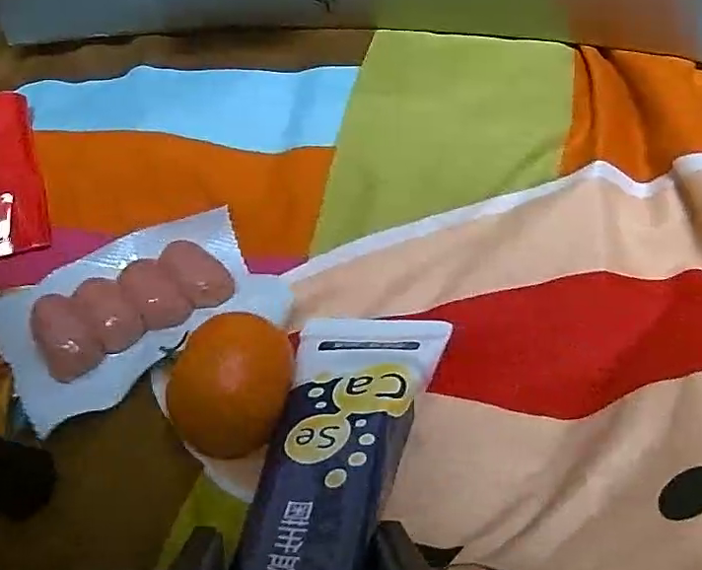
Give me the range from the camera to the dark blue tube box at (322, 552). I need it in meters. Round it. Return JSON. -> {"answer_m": 0.13}
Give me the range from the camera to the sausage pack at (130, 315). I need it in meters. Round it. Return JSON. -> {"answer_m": 0.21}
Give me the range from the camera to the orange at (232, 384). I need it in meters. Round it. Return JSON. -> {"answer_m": 0.17}
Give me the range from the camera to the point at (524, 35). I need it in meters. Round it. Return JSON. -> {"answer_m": 0.27}
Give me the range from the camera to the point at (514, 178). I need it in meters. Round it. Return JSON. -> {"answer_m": 0.24}
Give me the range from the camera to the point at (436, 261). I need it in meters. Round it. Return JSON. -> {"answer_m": 0.23}
